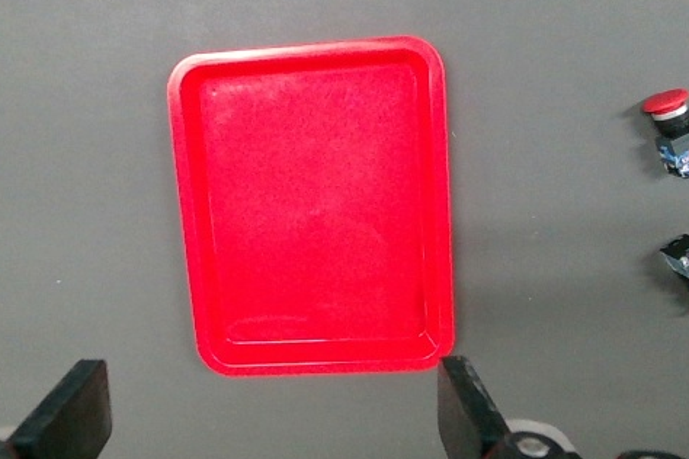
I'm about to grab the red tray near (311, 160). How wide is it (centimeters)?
26.4 centimeters
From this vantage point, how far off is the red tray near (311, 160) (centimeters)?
56.8 centimeters
